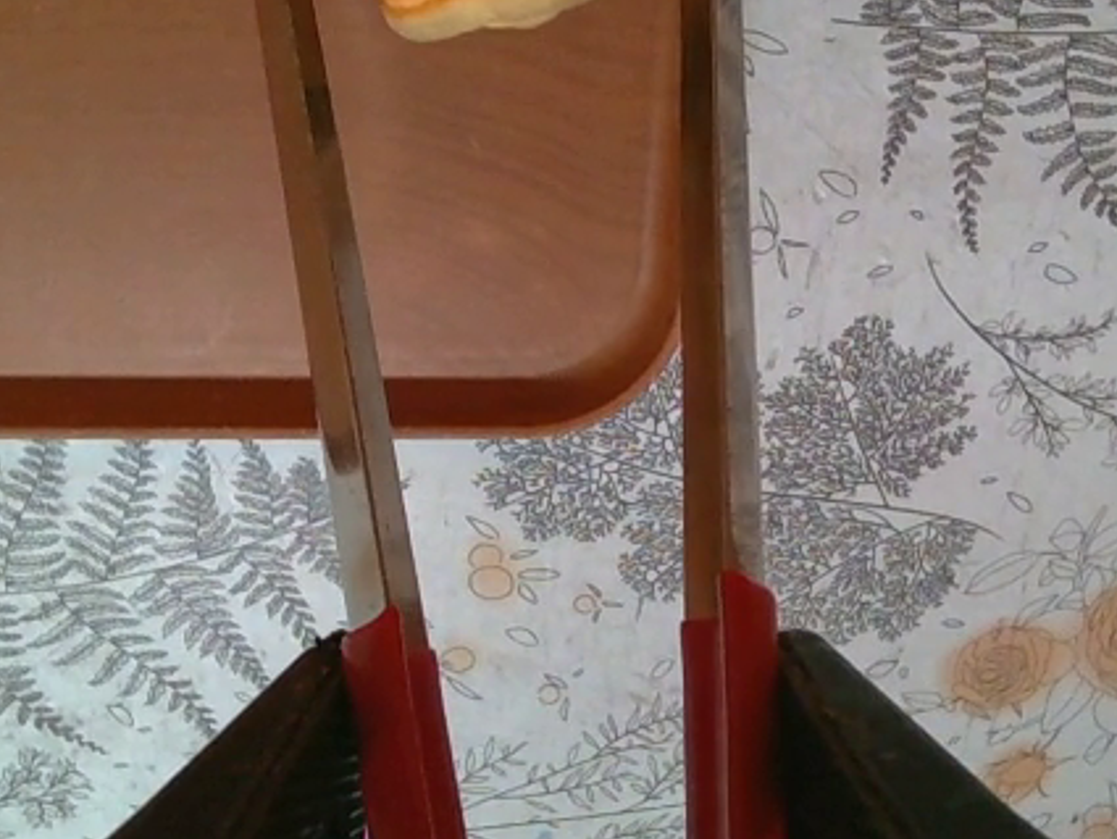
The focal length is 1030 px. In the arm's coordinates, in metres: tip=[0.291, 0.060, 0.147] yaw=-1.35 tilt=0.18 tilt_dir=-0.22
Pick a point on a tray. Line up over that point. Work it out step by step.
Tray: at (11, 98)
Going straight down, the gripper lands at: (504, 306)
Gap right in the picture ≈ -0.097 m
Gap up in the picture ≈ 0.047 m
Picture right, in the arm's axes = (cos(yaw), sin(yaw)) = (cos(-1.35), sin(-1.35)) = (0.219, -0.976)
Picture up, in the arm's axes = (-sin(yaw), cos(yaw)) = (0.976, 0.219)
Move = gap right × picture right + gap up × picture up = -0.097 × (0.219, -0.976) + 0.047 × (0.976, 0.219) = (0.025, 0.105) m
Target = tip + move = (0.291, 0.060) + (0.025, 0.105) = (0.316, 0.165) m
Distance to move = √(0.025² + 0.105²) = 0.108 m
Lined up already (within 0.02 m)? 0.108 ≥ 0.02, so no
